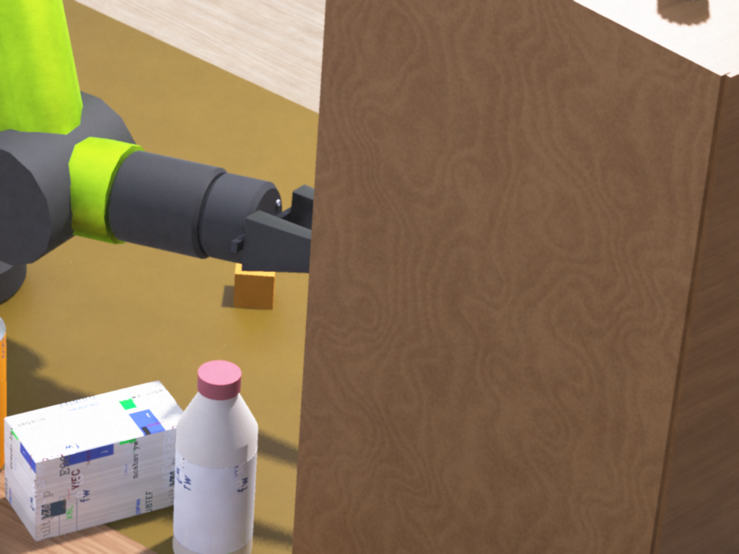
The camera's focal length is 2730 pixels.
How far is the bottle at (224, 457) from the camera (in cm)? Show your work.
Real size ≈ 5.7 cm
Edge pixels: (175, 456), (256, 459)
Apparent size = √((256 − 175)² + (459 − 456)²) = 81 px
Distance from the camera = focal length × real size / apparent size = 2730 × 5.7 / 81 = 192.1 cm
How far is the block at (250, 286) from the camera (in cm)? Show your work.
Real size ≈ 3.2 cm
Edge pixels: (234, 285), (274, 288)
Apparent size = √((274 − 234)² + (288 − 285)²) = 40 px
Distance from the camera = focal length × real size / apparent size = 2730 × 3.2 / 40 = 218.4 cm
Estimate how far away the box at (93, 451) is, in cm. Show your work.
Real size ≈ 9.1 cm
Edge pixels: (81, 400), (110, 522)
Apparent size = √((110 − 81)² + (522 − 400)²) = 125 px
Distance from the camera = focal length × real size / apparent size = 2730 × 9.1 / 125 = 198.7 cm
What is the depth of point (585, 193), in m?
1.535
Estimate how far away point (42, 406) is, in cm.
209.6
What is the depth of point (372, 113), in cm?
165.4
